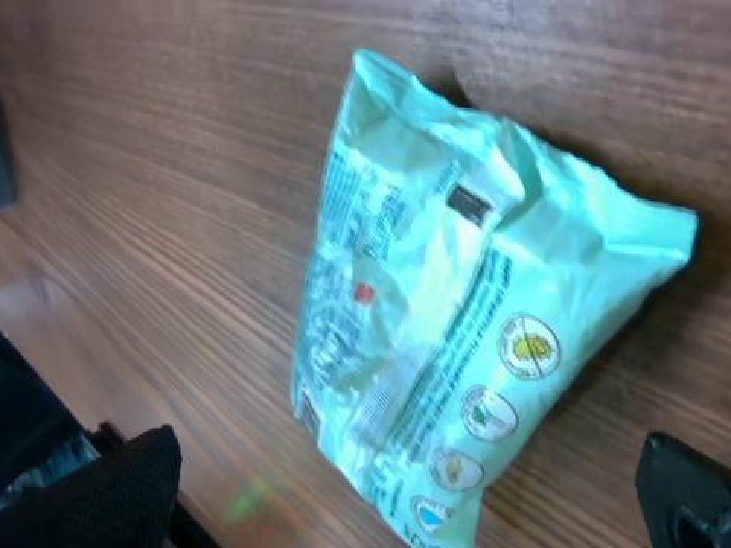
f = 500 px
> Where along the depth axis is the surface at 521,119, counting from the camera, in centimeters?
Approx. 10.7 cm
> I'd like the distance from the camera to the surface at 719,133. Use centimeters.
Approx. 8.3 cm
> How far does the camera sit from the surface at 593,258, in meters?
Approx. 0.083 m
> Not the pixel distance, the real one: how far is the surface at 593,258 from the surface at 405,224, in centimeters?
Approx. 3.9 cm
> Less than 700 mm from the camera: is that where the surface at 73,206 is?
Yes
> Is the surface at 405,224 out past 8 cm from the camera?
Yes
